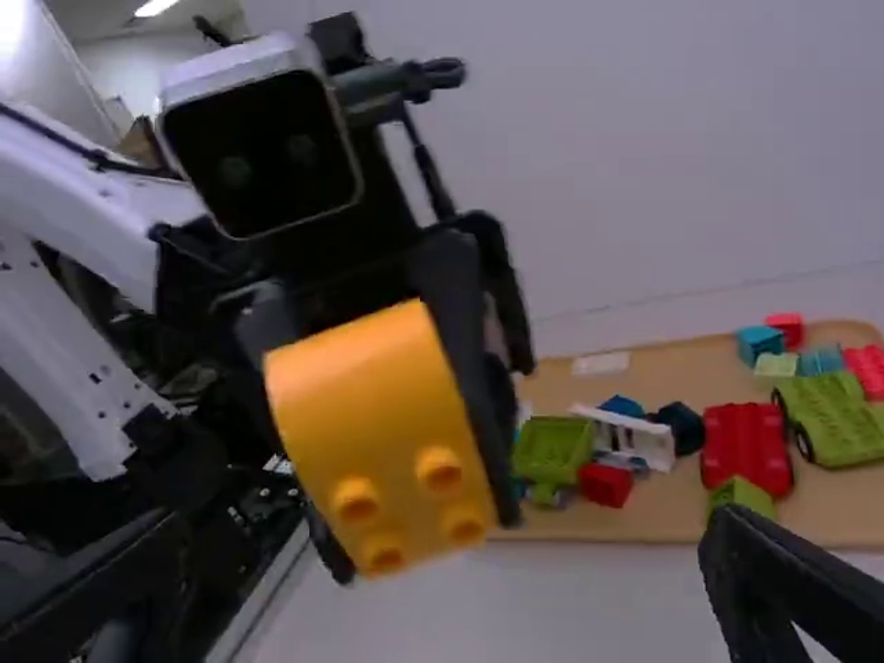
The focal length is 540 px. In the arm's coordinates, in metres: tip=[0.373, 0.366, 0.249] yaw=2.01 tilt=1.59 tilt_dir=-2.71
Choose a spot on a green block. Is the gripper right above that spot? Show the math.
Green block: pixel (553, 445)
Spot straight below the gripper: (447, 536)
Offset right in the image ≈ 0.014 m
Offset up in the image ≈ 0.333 m
Image right, in the arm's axes = (cos(yaw), sin(yaw)) = (cos(2.01), sin(2.01)) = (-0.425, 0.905)
Image up, in the arm's axes = (-sin(yaw), cos(yaw)) = (-0.905, -0.425)
Move = offset right · image right + offset up · image up = 0.014 · (-0.425, 0.905) + 0.333 · (-0.905, -0.425) = (-0.307, -0.129) m
Target = tip + move = (0.373, 0.366) + (-0.307, -0.129) = (0.066, 0.237) m
Distance to move = √((-0.307)² + (-0.129)²) = 0.333 m
Lined up (within 0.02 m)? 0.333 ≥ 0.02, so no
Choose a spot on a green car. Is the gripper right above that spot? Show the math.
Green car: pixel (836, 416)
Spot straight below the gripper: (447, 536)
Offset right in the image ≈ 0.229 m
Offset up in the image ≈ 0.283 m
Image right, in the arm's axes = (cos(yaw), sin(yaw)) = (cos(2.01), sin(2.01)) = (-0.425, 0.905)
Image up, in the arm's axes = (-sin(yaw), cos(yaw)) = (-0.905, -0.425)
Move = offset right · image right + offset up · image up = 0.229 · (-0.425, 0.905) + 0.283 · (-0.905, -0.425) = (-0.353, 0.087) m
Target = tip + move = (0.373, 0.366) + (-0.353, 0.087) = (0.020, 0.453) m
Distance to move = √((-0.353)² + 0.087²) = 0.364 m
Lined up (within 0.02 m)? 0.364 ≥ 0.02, so no
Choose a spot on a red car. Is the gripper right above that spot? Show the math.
Red car: pixel (746, 445)
Spot straight below the gripper: (447, 536)
Offset right in the image ≈ 0.157 m
Offset up in the image ≈ 0.274 m
Image right, in the arm's axes = (cos(yaw), sin(yaw)) = (cos(2.01), sin(2.01)) = (-0.425, 0.905)
Image up, in the arm's axes = (-sin(yaw), cos(yaw)) = (-0.905, -0.425)
Move = offset right · image right + offset up · image up = 0.157 · (-0.425, 0.905) + 0.274 · (-0.905, -0.425) = (-0.315, 0.026) m
Target = tip + move = (0.373, 0.366) + (-0.315, 0.026) = (0.058, 0.392) m
Distance to move = √((-0.315)² + 0.026²) = 0.316 m
Lined up (within 0.02 m)? 0.316 ≥ 0.02, so no
